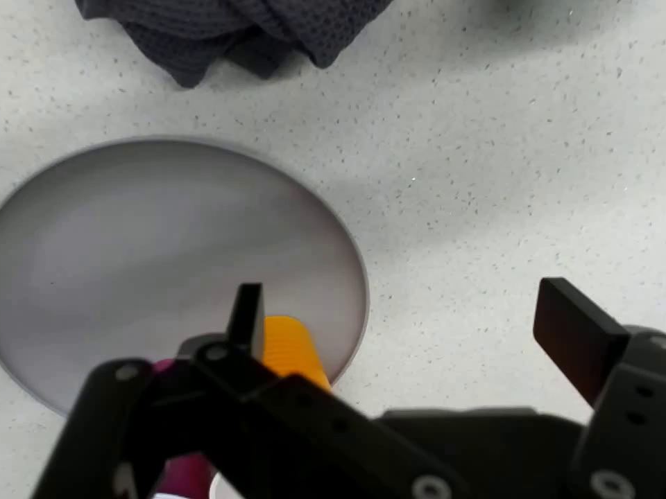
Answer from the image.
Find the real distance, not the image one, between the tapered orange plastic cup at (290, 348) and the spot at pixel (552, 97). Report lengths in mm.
230 mm.
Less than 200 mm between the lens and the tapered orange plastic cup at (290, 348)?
No.
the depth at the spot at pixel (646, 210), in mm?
375 mm.
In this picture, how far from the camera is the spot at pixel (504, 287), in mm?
396 mm.
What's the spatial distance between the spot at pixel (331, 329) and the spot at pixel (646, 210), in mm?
241 mm.
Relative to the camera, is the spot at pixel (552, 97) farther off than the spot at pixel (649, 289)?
No.
